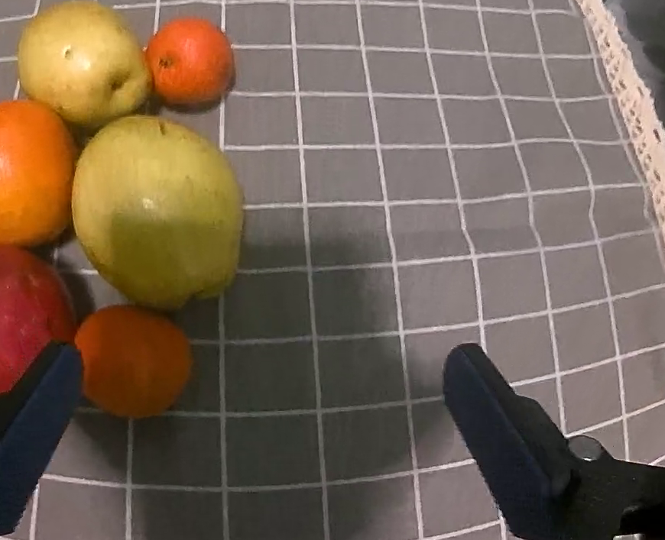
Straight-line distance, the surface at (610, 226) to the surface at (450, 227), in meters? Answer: About 0.100 m.
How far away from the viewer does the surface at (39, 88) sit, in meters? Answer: About 0.164 m.
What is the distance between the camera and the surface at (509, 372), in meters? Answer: About 0.215 m.
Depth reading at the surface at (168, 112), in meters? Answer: About 0.222 m.
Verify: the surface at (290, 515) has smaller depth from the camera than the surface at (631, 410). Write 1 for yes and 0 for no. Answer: 1
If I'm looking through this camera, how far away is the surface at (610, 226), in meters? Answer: About 0.234 m.
